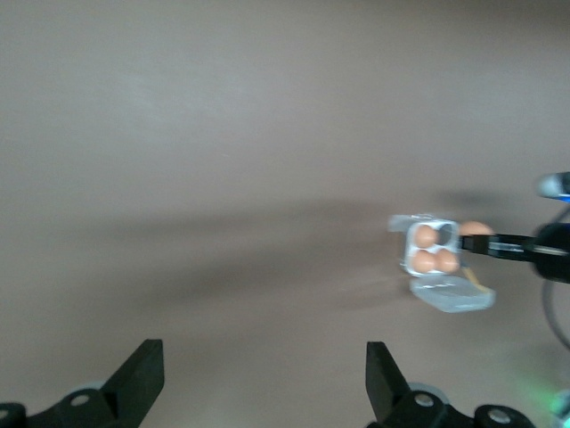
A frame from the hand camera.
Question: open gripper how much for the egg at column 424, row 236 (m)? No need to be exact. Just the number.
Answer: 0.04

